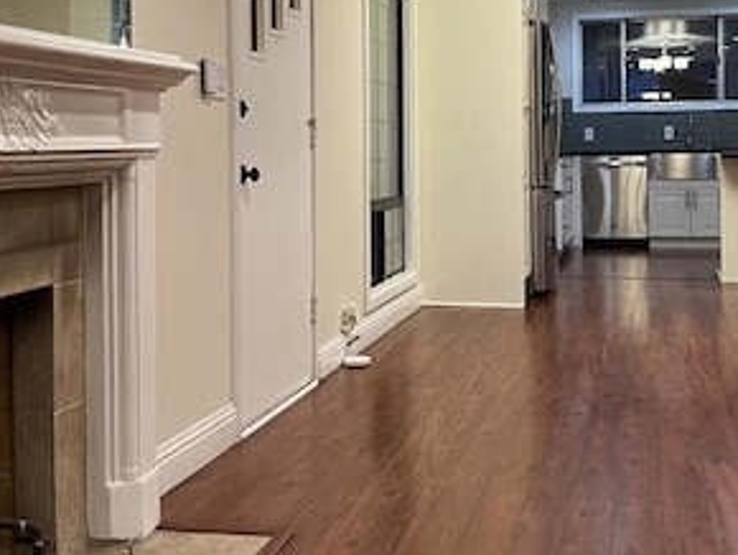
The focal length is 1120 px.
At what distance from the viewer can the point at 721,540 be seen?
282 cm

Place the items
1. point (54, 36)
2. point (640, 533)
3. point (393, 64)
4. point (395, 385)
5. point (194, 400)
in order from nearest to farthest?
1. point (54, 36)
2. point (640, 533)
3. point (194, 400)
4. point (395, 385)
5. point (393, 64)

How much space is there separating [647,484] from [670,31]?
8.40m

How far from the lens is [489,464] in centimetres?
351

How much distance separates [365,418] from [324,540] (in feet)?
4.02

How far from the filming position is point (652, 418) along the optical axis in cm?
400

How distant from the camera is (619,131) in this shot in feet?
35.9

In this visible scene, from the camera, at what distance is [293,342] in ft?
14.4

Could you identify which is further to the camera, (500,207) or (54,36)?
(500,207)

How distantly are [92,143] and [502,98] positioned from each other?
4.17 meters

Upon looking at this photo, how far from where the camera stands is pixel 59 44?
7.45ft

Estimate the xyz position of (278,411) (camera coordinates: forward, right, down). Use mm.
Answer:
(4190, -325, 477)

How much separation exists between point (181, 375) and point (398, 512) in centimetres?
77

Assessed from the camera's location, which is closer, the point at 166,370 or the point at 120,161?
the point at 120,161

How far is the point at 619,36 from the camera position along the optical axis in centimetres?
1094

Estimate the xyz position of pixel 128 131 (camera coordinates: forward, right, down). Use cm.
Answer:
(270, -57, -35)

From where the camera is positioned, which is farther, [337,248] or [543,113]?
[543,113]

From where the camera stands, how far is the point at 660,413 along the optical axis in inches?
160

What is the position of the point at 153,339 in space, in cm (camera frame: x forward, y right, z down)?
(290, -54, 15)

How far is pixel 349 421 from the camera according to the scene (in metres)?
4.08

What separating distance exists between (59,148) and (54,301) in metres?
0.41

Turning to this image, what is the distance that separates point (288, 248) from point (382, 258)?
184 cm

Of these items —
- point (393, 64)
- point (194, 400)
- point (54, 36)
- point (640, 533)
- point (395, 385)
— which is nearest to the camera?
point (54, 36)
